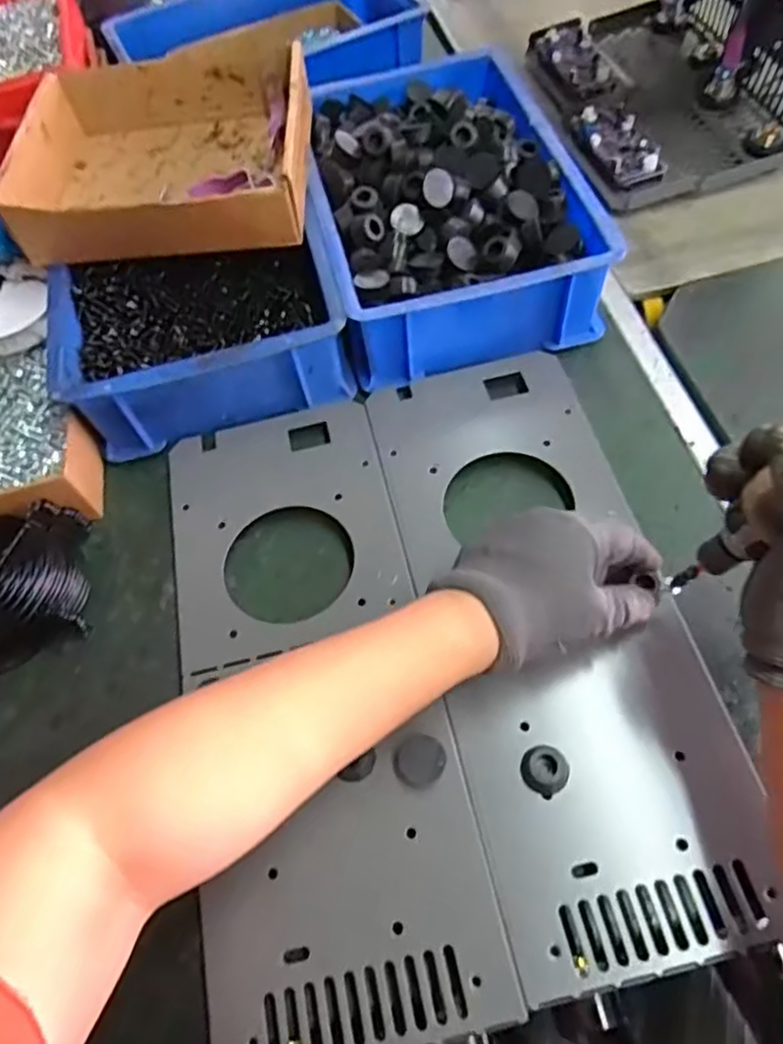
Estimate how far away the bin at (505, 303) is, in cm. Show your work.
Edge pixels: (431, 62), (499, 360)
Physical size ≈ 25.2 cm
Size in pixels = sqrt((499 - 431)^2 + (360 - 62)^2) = 306 px
Focal length ≈ 670 px
Depth = focal length * physical size / size in pixels = 670 * 25.2 / 306 = 55.2 cm
